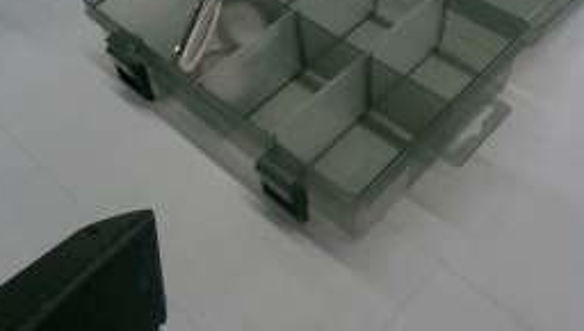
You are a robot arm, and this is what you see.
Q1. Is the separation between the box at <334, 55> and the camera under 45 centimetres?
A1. yes

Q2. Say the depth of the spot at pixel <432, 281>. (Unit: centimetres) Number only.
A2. 21.1

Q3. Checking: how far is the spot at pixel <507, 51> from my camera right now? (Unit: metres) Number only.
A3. 0.224

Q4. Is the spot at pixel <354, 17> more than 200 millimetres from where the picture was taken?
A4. yes

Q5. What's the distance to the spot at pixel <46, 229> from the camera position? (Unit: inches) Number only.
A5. 10.1

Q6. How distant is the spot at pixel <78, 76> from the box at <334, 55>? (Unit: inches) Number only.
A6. 6.2

